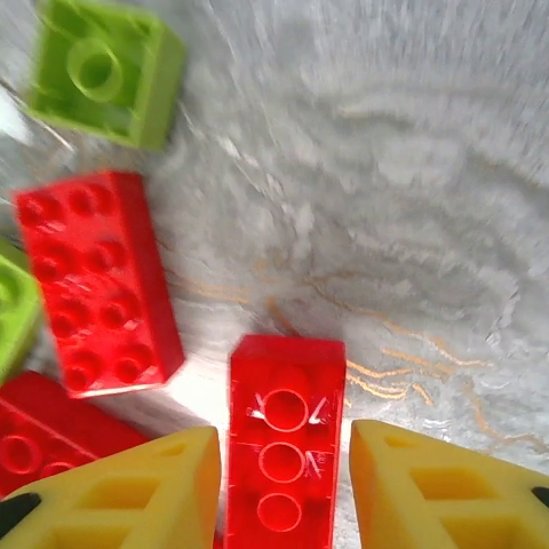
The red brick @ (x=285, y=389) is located 2 cm from the end effector's fingertips.
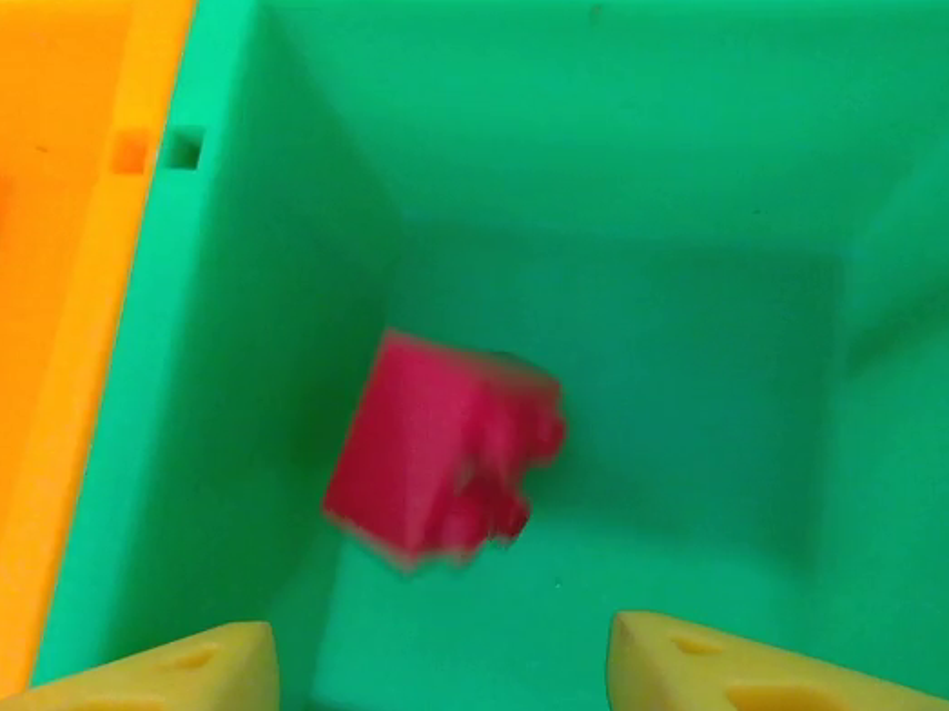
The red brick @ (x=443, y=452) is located 4 cm from the end effector's fingertips.
